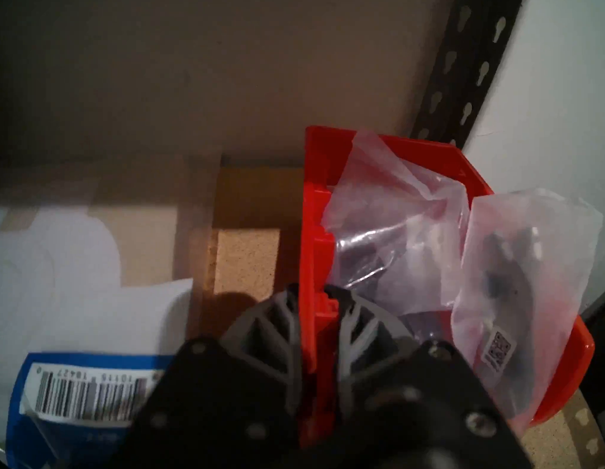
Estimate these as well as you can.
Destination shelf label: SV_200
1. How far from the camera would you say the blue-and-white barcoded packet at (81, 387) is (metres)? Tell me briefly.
0.077 m, roughly.
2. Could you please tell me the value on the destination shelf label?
SV_200
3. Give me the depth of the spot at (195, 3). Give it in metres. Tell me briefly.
0.188 m or so.
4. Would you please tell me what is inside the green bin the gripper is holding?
The bin is red, not green; it holds translucent plastic bags.
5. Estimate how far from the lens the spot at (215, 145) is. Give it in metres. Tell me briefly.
Looks like 0.276 m.
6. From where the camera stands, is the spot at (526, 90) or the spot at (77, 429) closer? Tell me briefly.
The spot at (77, 429), by the look of it.
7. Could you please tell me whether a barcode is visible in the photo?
Yes, there is a barcode at the lower left.
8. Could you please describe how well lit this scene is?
Rather dim, with shadows
